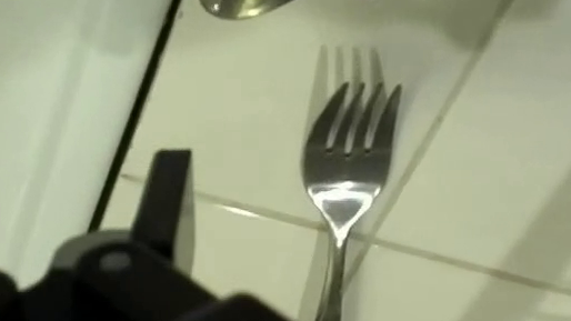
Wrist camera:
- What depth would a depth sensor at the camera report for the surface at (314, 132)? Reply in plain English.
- That's 23 cm.
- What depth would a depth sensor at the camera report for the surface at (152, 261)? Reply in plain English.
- That's 12 cm.
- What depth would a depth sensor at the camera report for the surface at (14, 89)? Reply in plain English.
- That's 22 cm.
